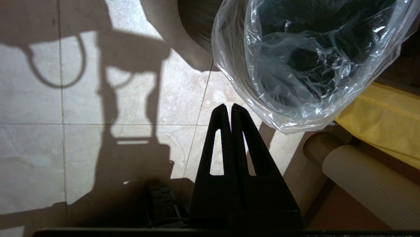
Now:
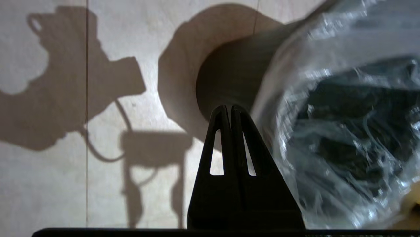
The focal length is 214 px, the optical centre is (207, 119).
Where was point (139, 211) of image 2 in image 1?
[115, 114]
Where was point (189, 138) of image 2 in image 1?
[167, 47]
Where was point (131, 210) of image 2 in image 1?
[106, 112]
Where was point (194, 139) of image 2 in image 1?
[172, 50]
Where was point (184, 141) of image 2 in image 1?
[162, 50]
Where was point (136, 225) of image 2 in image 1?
[112, 129]
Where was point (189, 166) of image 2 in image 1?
[166, 77]
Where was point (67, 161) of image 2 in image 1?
[39, 49]
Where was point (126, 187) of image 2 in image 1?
[101, 87]
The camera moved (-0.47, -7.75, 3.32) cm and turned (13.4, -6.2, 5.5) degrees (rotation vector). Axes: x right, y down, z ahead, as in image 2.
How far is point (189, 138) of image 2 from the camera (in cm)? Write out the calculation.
In image 1: (167, 47)
Lens distortion: small
Corrected for the turn = (167, 47) rotated by (-13.4, 6.2, -5.5) degrees = (188, 103)
Shift in y = 103 - 138 = -35 px
Pixels from centre = 103 - 119 = -16 px
Depth = (focal length · move down - pixels from centre · move ahead) / shift = (214 · (-7.75) - (-16) · 3.32) / (-35) = (-1658.5 - (-53.12)) / (-35) = -1605.38 / (-35) = 45.9 cm
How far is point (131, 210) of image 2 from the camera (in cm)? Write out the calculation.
In image 1: (106, 112)
Lens distortion: small
Corrected for the turn = (106, 112) rotated by (-13.4, 6.2, -5.5) degrees = (133, 170)
Shift in y = 170 - 210 = -40 px
Pixels from centre = 170 - 119 = 51 px
Depth = (focal length · move down - pixels from centre · move ahead) / shift = (214 · (-7.75) - 51 · 3.32) / (-40) = (-1658.5 - 169.32) / (-40) = -1827.82 / (-40) = 45.7 cm
